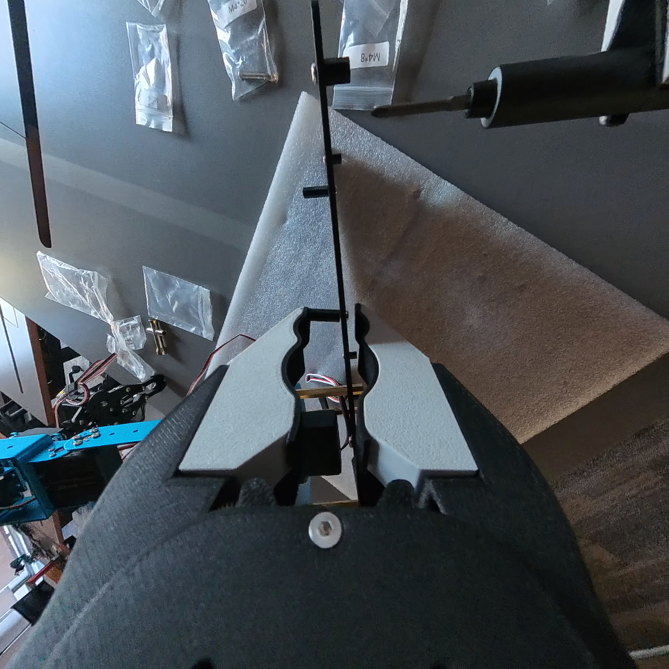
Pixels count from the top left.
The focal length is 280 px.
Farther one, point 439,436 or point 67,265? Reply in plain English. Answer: Seen from the camera, of point 439,436 and point 67,265 the further one is point 67,265.
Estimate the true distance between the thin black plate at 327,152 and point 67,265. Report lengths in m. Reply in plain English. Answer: The estimated distance from point 67,265 to the thin black plate at 327,152 is 0.404 m.
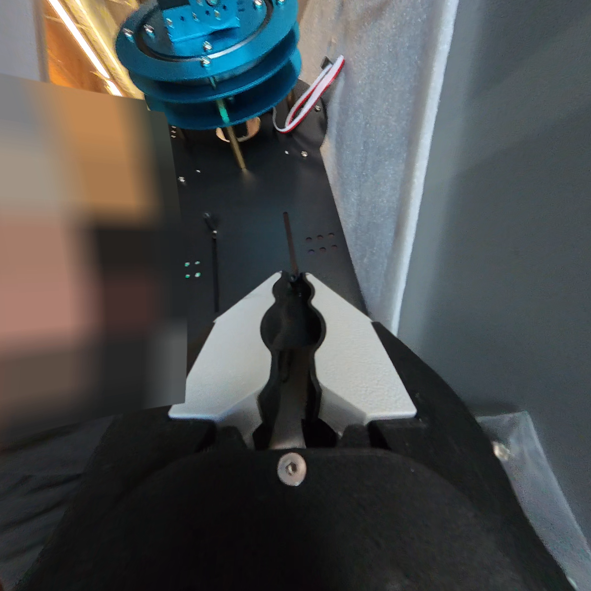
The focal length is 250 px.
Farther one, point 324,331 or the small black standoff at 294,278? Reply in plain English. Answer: Seen from the camera, of point 324,331 and the small black standoff at 294,278 the further one is the small black standoff at 294,278.
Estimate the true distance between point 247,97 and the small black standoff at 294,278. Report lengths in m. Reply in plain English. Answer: The estimated distance from the small black standoff at 294,278 to point 247,97 is 0.129 m.
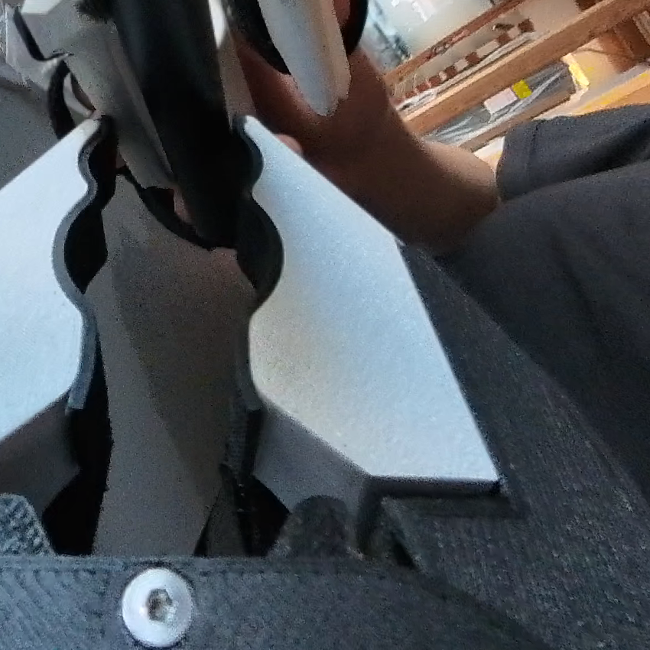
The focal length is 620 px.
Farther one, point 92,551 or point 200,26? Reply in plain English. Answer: Seen from the camera, of point 92,551 and point 200,26 the further one is point 92,551.
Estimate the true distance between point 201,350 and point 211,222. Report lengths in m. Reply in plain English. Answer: The estimated distance from point 211,222 to point 201,350 is 0.119 m.
